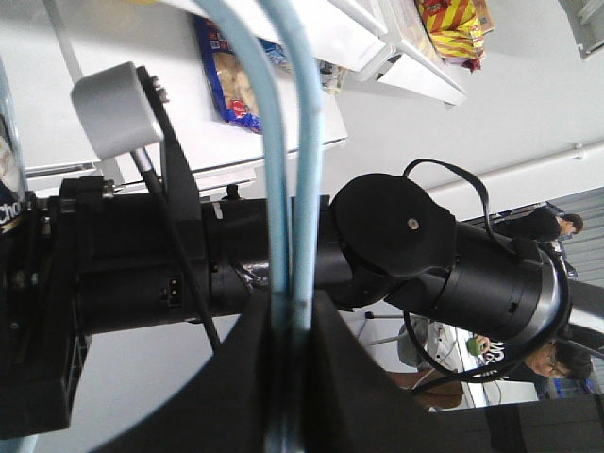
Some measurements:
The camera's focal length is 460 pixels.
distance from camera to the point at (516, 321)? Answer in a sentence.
The camera sees the point at (516, 321) at a depth of 25.7 centimetres.
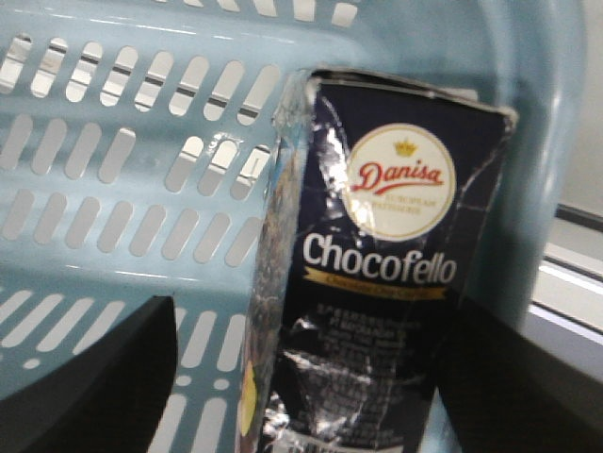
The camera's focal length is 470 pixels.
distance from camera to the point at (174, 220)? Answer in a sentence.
The camera sees the point at (174, 220) at a depth of 25.3 centimetres.
